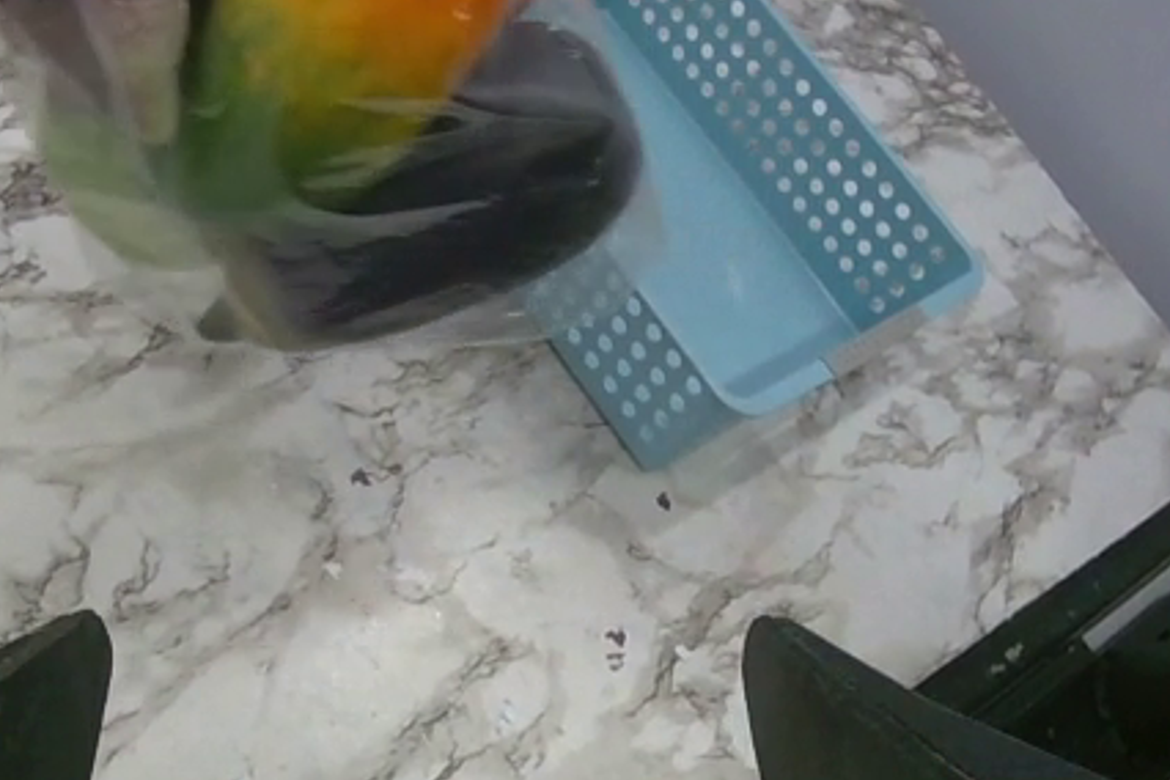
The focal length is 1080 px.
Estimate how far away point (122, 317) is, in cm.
47.5
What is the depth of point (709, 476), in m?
0.55
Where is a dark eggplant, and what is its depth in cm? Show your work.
Location: (523, 174)
Opposite edges: (283, 348), (613, 84)
Size in pixels = √((613 − 283)² + (348 − 84)²) = 423 px
True size ≈ 12.2 cm
Distance = focal length × true size / size in pixels = 1080 × 12.2 / 423 = 31.1 cm
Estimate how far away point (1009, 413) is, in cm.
64.9
